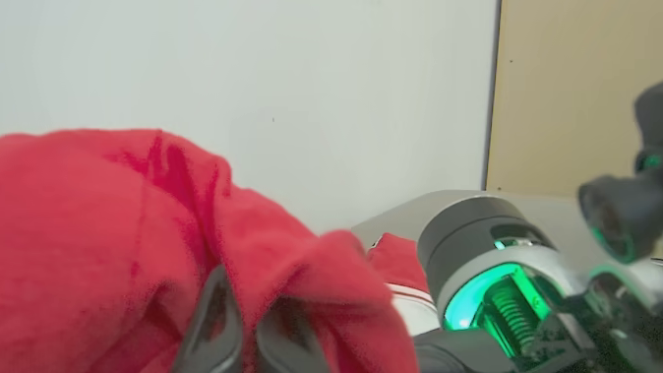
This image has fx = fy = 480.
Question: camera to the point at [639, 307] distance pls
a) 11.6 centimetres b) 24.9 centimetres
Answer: a

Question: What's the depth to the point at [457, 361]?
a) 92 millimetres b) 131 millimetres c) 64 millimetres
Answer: b

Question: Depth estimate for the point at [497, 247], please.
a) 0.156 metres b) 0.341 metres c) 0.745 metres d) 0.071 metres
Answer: a

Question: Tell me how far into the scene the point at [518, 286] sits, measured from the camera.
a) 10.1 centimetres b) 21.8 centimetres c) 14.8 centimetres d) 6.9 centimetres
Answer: c

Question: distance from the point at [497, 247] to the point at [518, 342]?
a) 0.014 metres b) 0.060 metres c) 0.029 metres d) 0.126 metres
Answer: c

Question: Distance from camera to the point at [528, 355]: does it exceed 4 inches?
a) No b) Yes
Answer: b

